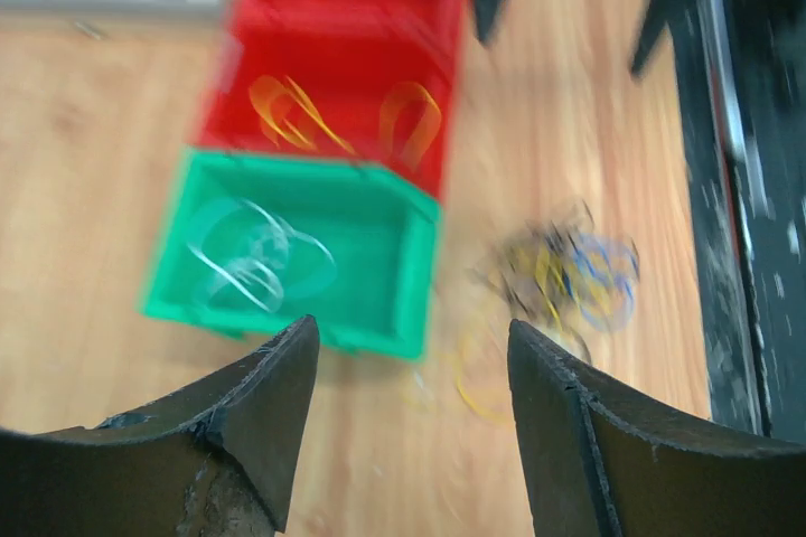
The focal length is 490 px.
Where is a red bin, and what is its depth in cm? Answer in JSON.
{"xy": [333, 90], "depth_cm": 42.2}
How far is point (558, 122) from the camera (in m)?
0.42
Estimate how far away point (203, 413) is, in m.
0.08
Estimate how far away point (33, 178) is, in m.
0.43
